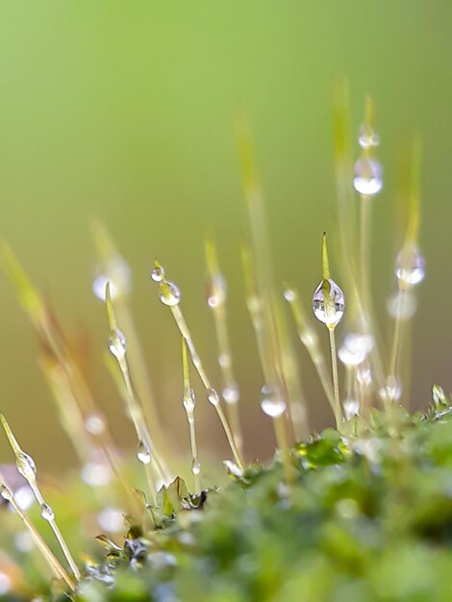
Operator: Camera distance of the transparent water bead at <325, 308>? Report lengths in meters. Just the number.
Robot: 0.055
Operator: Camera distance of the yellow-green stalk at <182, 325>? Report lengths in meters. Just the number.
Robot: 0.055
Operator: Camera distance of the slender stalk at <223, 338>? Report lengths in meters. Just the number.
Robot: 0.061
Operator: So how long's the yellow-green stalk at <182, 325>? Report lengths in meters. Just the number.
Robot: 0.011
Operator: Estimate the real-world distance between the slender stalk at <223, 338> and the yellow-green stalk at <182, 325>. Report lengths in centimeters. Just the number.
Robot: 0.6
